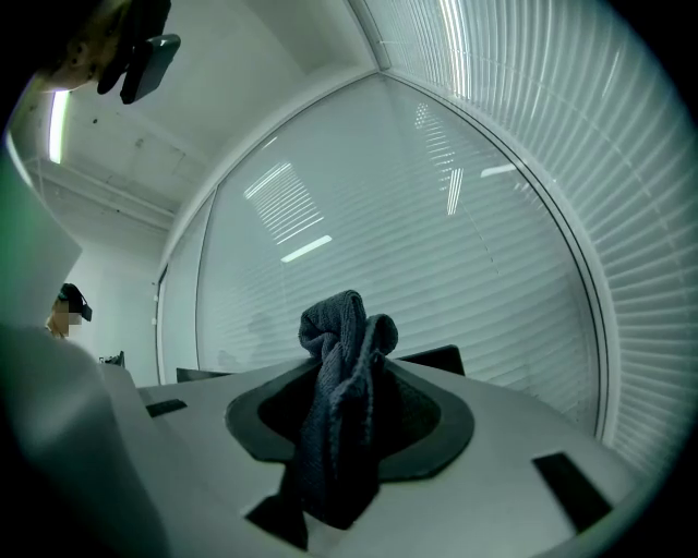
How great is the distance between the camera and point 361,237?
1.160ft

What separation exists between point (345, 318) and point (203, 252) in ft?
3.424

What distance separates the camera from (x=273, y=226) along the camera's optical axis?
492 millimetres

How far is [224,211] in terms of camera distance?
2.345ft

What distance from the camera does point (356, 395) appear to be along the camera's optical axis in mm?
72

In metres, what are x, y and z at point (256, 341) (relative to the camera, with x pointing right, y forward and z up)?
(-0.270, 0.425, -0.189)

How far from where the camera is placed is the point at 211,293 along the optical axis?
1.981 ft

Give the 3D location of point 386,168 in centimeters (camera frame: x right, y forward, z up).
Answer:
(9.4, 36.4, 27.4)

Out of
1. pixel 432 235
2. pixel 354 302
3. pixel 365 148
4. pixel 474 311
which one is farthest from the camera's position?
pixel 365 148

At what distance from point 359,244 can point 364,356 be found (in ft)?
0.944

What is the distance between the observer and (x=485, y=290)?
23.5cm

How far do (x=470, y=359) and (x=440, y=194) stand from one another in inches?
12.68

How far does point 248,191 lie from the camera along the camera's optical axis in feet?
2.108

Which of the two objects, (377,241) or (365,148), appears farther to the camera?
(365,148)

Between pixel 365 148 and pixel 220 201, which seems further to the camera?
pixel 220 201

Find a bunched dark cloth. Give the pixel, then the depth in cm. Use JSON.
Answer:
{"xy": [344, 403], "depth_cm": 6.9}

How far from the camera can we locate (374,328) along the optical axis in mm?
101

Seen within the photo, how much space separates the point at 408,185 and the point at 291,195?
0.362m
